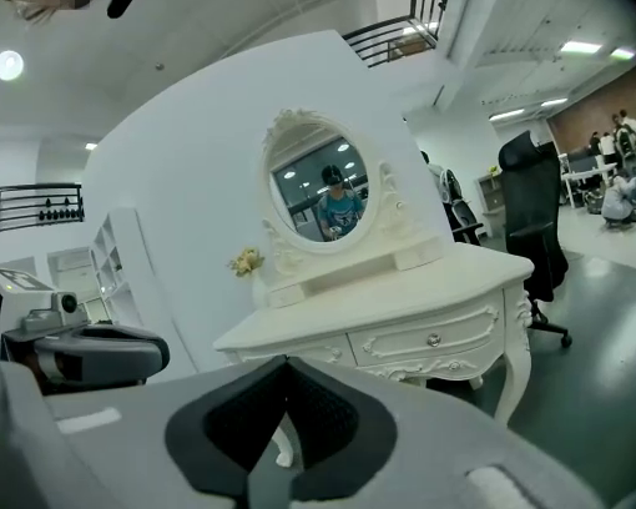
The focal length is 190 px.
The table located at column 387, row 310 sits four hundred forty-four millimetres from the camera.
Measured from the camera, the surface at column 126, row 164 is one thousand one hundred eighty-three millimetres away.
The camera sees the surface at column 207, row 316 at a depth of one thousand eighty-two millimetres.
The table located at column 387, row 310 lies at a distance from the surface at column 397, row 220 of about four hundred seven millimetres.
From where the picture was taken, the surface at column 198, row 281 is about one thousand sixty millimetres away.
